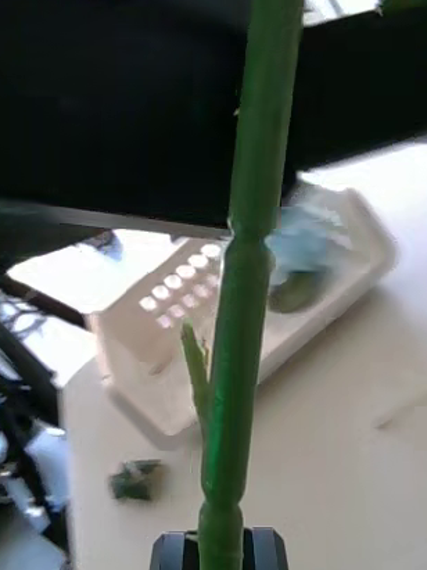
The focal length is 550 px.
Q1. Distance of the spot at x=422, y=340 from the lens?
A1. 55.5 cm

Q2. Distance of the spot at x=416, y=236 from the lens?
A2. 68.6 cm

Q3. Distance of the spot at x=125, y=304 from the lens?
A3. 81.1 cm

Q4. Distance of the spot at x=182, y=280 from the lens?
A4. 84.2 cm

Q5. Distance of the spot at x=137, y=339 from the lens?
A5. 81.8 cm

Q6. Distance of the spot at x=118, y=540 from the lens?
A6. 60.6 cm

